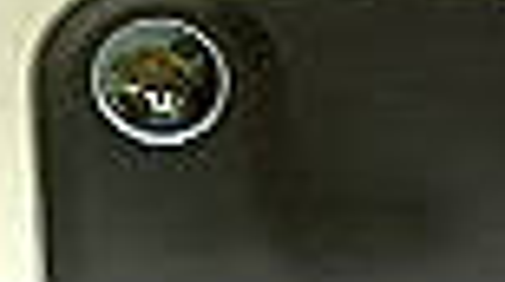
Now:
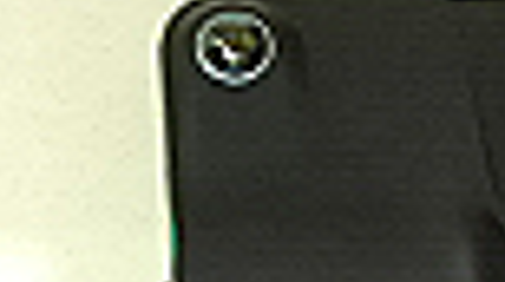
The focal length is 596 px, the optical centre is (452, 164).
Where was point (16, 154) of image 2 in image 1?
out of view
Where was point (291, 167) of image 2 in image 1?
out of view
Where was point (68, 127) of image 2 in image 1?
out of view
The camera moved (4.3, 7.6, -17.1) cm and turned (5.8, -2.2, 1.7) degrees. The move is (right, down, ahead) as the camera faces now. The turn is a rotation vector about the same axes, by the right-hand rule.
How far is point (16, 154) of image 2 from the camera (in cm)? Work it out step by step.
In image 1: out of view, so can't triangulate
Depth by eye ≈ 64.7 cm
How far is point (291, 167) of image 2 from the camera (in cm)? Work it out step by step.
In image 1: out of view, so can't triangulate
Depth by eye ≈ 41.8 cm
